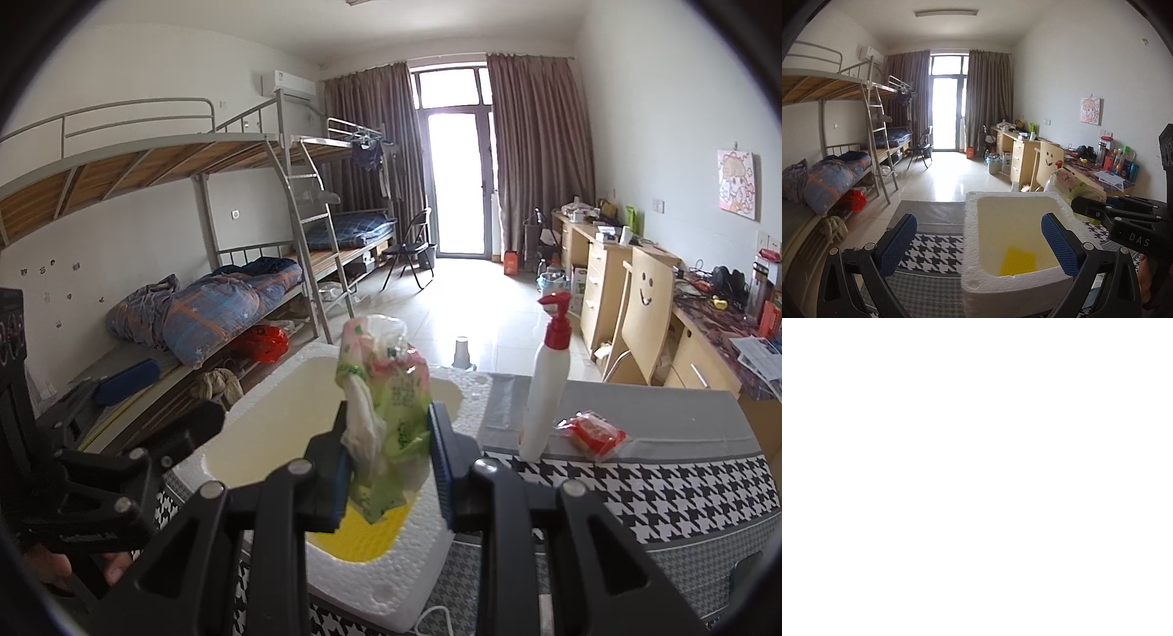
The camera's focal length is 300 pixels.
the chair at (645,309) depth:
82 cm.
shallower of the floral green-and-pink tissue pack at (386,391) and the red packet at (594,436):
The floral green-and-pink tissue pack.
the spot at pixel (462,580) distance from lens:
20 cm.
